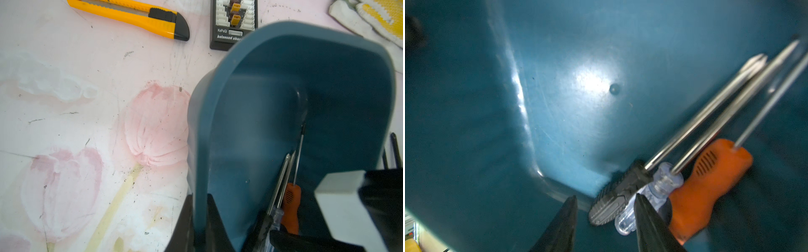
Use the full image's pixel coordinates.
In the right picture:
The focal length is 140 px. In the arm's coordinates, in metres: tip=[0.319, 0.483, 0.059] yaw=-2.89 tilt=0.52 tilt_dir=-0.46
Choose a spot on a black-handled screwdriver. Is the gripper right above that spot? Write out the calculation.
Black-handled screwdriver: pixel (614, 196)
Where the gripper would land: (612, 192)
Offset right in the picture ~ 0.001 m
Offset up in the picture ~ -0.002 m
Picture right, in the arm's axes = (cos(yaw), sin(yaw)) = (cos(-2.89), sin(-2.89)) = (-0.969, -0.249)
Picture up, in the arm's axes = (-sin(yaw), cos(yaw)) = (0.249, -0.969)
Move = offset right * picture right + offset up * picture up = 0.001 * (-0.969, -0.249) + (-0.002) * (0.249, -0.969) = (-0.001, 0.002) m
New position = tip + move = (0.319, 0.483) + (-0.001, 0.002) = (0.318, 0.485) m
Distance to move = sqrt((-0.001)**2 + 0.002**2) = 0.002 m
Lined up (within 0.02 m)? 0.002 < 0.02, so yes
